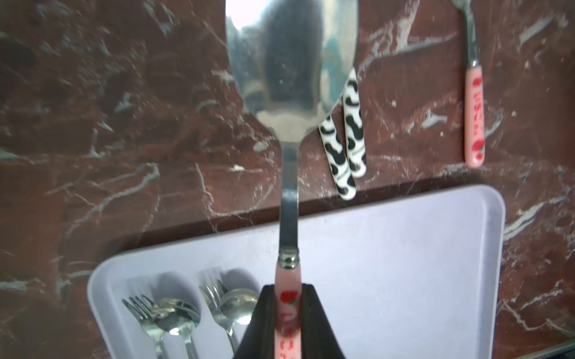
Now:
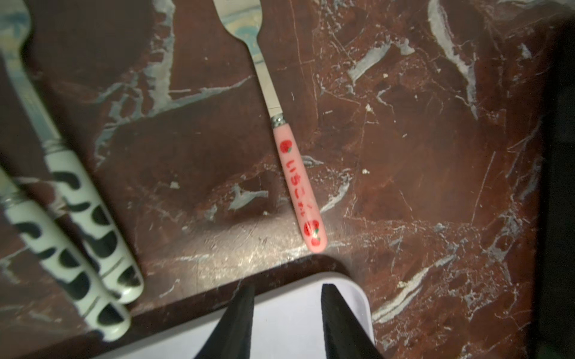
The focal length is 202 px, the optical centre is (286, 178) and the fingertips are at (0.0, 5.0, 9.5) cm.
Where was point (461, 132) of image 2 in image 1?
out of view
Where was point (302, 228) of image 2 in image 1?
[470, 146]
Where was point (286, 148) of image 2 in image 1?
[477, 83]
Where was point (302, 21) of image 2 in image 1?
out of view
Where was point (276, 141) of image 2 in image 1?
[468, 79]
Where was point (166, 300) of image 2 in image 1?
[368, 186]
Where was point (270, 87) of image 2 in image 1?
[474, 40]
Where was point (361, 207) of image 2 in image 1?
[504, 141]
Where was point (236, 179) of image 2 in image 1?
[430, 105]
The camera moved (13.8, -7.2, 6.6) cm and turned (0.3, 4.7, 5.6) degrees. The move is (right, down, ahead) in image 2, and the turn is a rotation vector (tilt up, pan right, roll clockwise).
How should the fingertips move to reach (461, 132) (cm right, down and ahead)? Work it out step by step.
Same point in image 1: out of view, so can't triangulate
Estimated depth ≈ 15.4 cm
Right of the camera ≈ 13.4 cm
Down from the camera ≈ -3.3 cm
From the fingertips = (right, down, depth) - fingertips = (13.4, -3.3, 15.4) - (0.0, 5.0, 9.5) = (13.4, -8.3, 5.9) cm
Between the fingers? no
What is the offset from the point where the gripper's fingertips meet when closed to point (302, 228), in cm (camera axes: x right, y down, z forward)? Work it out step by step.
Same point in image 1: (470, 146)
Lens distortion: small
Without the rotation = (470, 146) rotated by (-0.3, -4.7, -5.6) degrees = (438, 133)
Shift in x = 438 - 302 = 136 px
Pixels from centre = 438 - 286 = 152 px
Depth = (focal length · move right - pixels from centre · move ahead) / shift = (202 · 13.8 - 152 · 6.6) / 136 = (2787.6 - 1003.2) / 136 = 1784.4 / 136 = 13.1 cm
Right of the camera ≈ 1.0 cm
Down from the camera ≈ 3.1 cm
From the fingertips = (right, down, depth) - fingertips = (1.0, 3.1, 13.1) - (0.0, 5.0, 9.5) = (1.0, -1.9, 3.6) cm
Between the fingers? no
